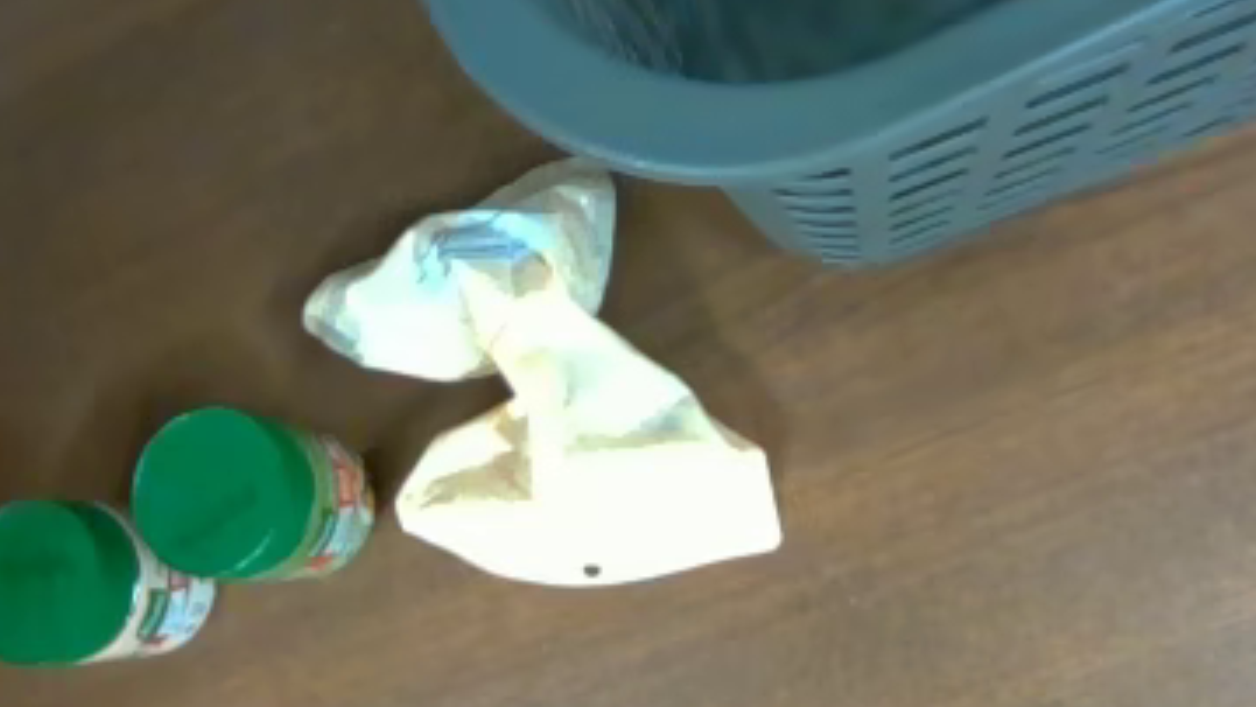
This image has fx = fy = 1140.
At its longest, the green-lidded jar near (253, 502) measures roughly 10cm.
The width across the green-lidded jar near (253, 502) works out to 6cm.
